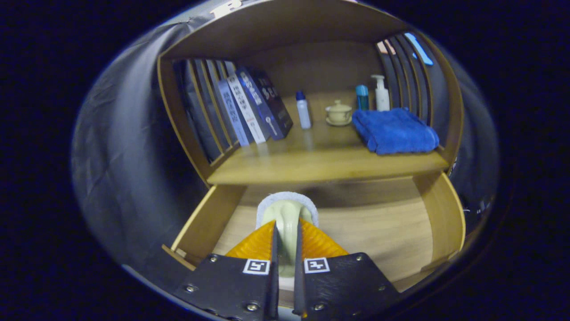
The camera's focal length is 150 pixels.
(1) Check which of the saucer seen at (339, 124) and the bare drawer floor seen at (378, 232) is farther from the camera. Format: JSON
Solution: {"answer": "saucer"}
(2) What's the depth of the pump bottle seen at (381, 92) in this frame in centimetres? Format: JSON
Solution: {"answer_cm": 31.6}
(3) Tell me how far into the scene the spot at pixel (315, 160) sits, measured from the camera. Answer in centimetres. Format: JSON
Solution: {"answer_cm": 28.1}
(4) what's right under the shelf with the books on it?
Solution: An open wooden drawer is right under that shelf.
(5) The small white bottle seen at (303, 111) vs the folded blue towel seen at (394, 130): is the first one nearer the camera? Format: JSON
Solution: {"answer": false}
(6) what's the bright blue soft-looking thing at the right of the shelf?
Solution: It's a folded blue towel.
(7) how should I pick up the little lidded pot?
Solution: Gently, keeping it upright so the lid stays on.
